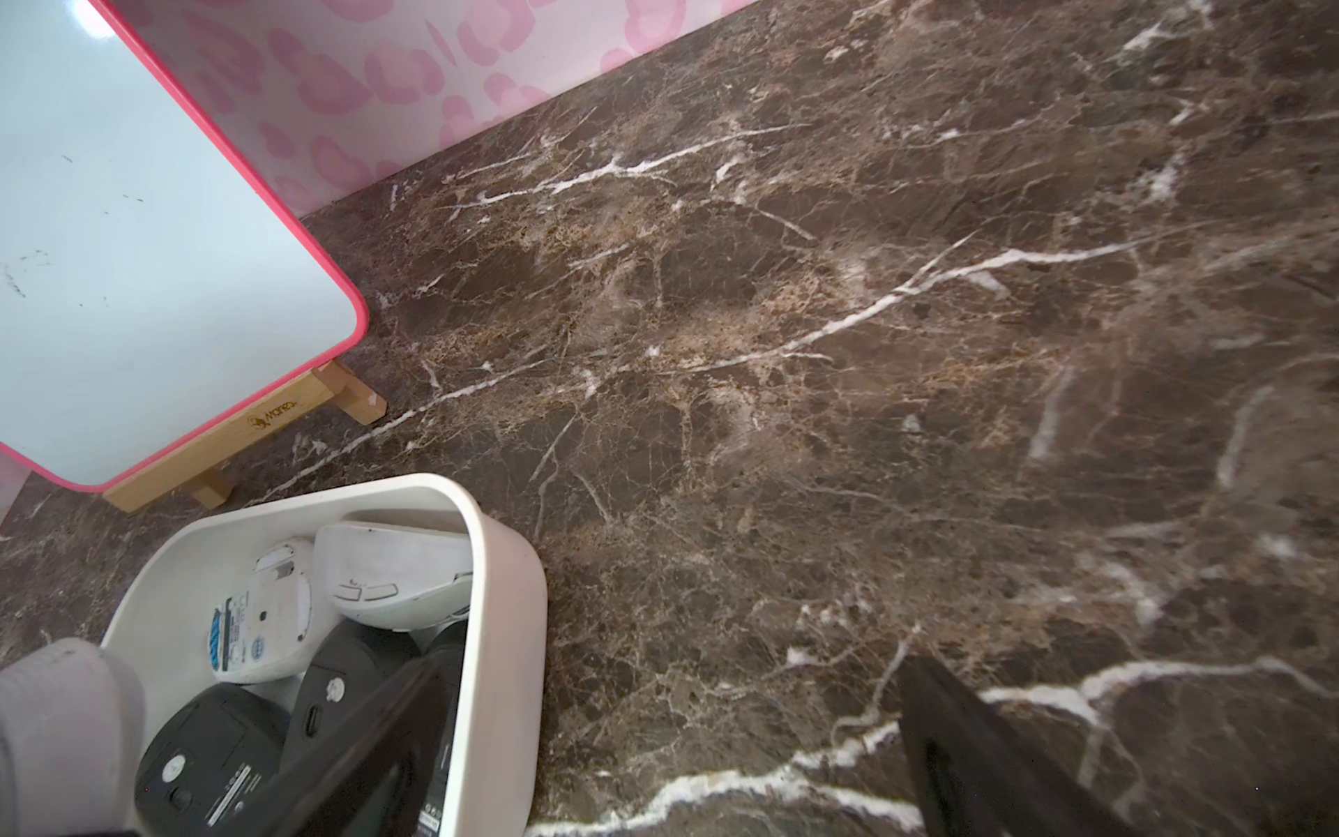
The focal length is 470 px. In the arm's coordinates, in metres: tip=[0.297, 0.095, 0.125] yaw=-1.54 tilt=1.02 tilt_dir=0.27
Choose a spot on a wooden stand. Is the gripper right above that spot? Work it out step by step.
Wooden stand: pixel (183, 469)
Going straight down, the gripper lands at: (769, 694)
Error right in the image: about -0.375 m
Error up in the image: about 0.124 m
Image right, in the arm's axes = (cos(yaw), sin(yaw)) = (cos(-1.54), sin(-1.54)) = (0.031, -1.000)
Image up, in the arm's axes = (-sin(yaw), cos(yaw)) = (1.000, 0.031)
Move = error right * image right + error up * image up = -0.375 * (0.031, -1.000) + 0.124 * (1.000, 0.031) = (0.112, 0.379) m
Goal = tip + move = (0.297, 0.095) + (0.112, 0.379) = (0.409, 0.474) m
Length of the move = sqrt(0.112^2 + 0.379^2) = 0.395 m
Lined up (within 0.02 m)? 0.395 >= 0.02, so no
